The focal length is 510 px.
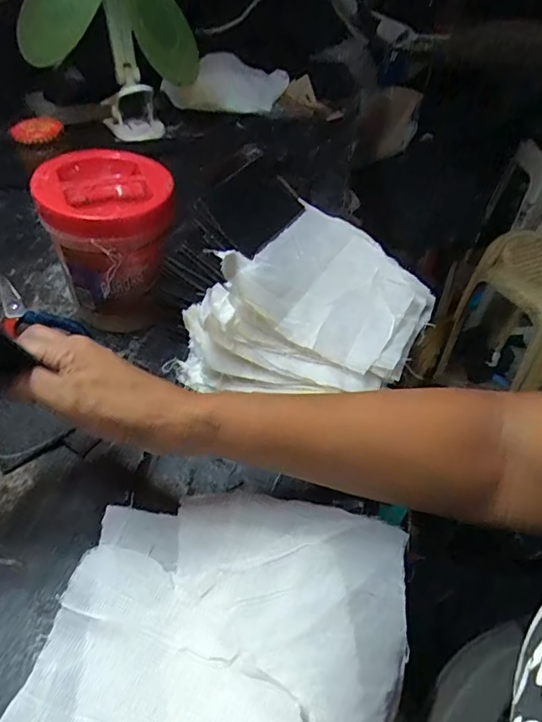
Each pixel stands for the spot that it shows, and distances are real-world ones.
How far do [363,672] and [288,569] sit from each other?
73 mm

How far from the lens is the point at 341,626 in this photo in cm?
32.2

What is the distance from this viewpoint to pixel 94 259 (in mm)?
447

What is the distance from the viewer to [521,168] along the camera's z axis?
1215 millimetres

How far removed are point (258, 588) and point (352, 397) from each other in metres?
0.138

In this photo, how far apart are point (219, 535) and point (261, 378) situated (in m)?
0.146

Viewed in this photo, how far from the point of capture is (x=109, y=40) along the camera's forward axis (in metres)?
0.796

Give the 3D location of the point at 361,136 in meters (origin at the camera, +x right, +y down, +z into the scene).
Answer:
(0.213, -0.527, 1.202)

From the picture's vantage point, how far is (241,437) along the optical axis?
320mm

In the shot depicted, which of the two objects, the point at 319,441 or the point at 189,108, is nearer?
the point at 319,441

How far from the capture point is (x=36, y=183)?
17.17 inches

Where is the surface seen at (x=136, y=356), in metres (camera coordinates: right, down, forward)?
(-0.130, -0.005, 0.492)

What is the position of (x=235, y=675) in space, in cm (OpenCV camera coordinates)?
(-2.0, 18.1, 29.4)

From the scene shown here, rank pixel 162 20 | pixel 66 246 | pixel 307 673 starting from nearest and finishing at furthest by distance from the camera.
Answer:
pixel 307 673
pixel 66 246
pixel 162 20

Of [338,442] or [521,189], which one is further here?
[521,189]

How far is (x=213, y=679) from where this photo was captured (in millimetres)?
294

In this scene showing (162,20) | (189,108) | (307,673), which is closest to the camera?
(307,673)

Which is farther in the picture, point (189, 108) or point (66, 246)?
point (189, 108)

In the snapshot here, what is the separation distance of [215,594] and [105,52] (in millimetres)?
829

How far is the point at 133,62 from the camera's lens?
806mm

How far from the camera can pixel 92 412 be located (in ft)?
0.941

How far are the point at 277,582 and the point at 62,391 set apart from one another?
18.2cm

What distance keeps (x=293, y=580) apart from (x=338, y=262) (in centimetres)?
30.6
